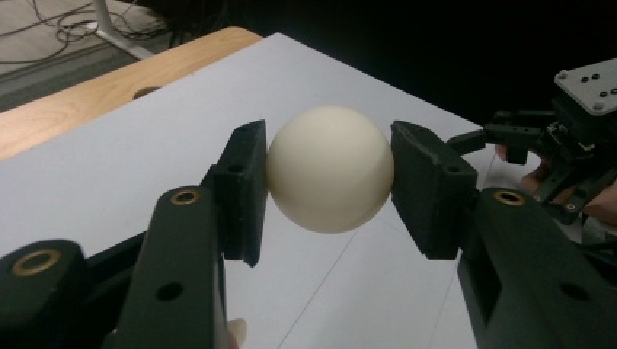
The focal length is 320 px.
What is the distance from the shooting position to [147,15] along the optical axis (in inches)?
79.15

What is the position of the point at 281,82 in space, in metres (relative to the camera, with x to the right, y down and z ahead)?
(-0.038, -0.133, 0.452)

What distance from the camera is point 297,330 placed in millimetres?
230

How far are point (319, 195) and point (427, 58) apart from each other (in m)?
0.94

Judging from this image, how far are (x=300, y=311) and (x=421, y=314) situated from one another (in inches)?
3.87

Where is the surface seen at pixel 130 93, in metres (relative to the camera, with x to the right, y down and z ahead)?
(-0.238, -0.108, 0.419)

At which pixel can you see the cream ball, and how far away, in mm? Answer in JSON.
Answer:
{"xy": [329, 169], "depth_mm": 99}

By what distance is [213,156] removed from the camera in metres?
0.33

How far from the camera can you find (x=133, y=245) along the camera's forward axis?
7.7 cm

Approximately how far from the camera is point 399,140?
0.11 metres

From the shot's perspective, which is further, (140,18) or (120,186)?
(140,18)

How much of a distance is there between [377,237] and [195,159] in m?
0.20

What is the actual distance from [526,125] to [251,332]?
12.59 inches

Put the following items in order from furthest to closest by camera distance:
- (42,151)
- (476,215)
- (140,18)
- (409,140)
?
(140,18), (42,151), (409,140), (476,215)

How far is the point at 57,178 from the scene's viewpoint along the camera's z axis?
0.940 feet

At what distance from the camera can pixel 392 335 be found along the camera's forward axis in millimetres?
239

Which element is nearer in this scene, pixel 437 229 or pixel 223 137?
pixel 437 229

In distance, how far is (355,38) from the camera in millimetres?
1150
